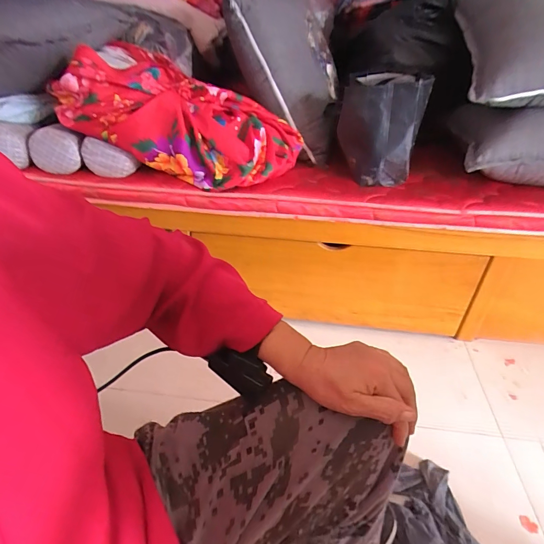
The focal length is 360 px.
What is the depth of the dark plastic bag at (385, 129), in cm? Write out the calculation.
Opposite edges: (384, 73), (384, 186)
Physical span ≈ 31.3 cm
Apparent span = 186 - 73 = 113 px
Distance = focal length × physical span / apparent span = 360 × 31.3 / 113 = 99.7 cm
